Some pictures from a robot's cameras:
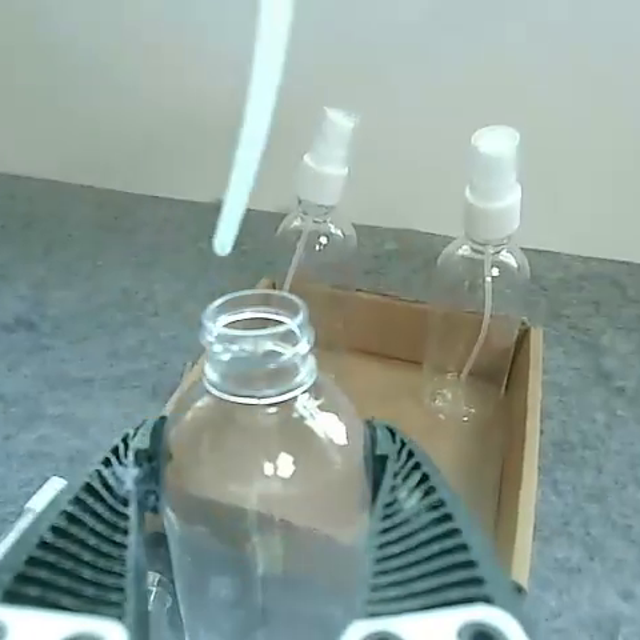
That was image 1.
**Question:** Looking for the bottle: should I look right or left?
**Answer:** Right

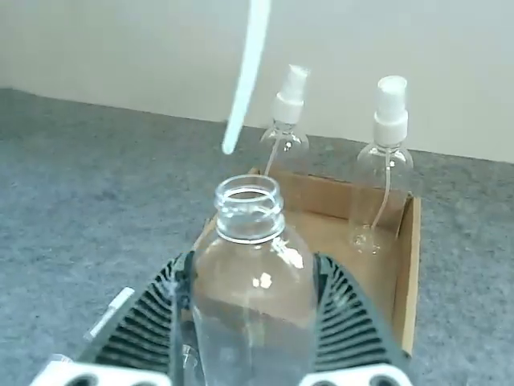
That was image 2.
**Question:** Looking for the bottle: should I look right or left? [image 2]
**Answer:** Right

